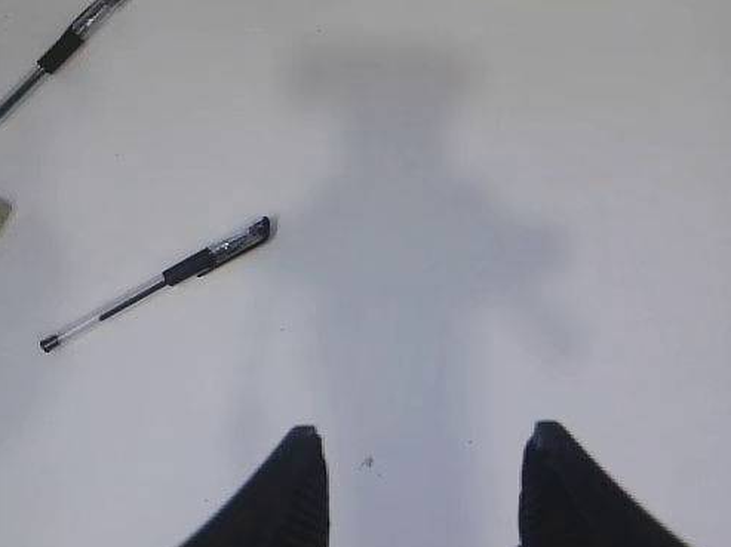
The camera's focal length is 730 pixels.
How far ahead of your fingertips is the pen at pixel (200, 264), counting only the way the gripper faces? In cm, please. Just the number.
29.1
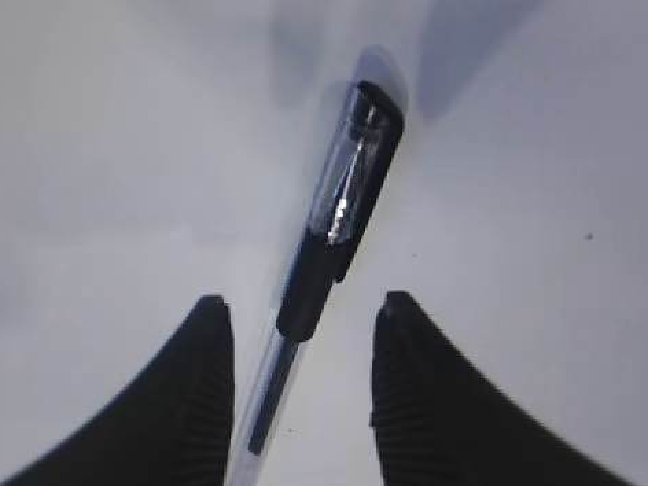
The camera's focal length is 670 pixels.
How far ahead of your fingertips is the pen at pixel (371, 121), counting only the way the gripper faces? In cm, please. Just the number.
3.2
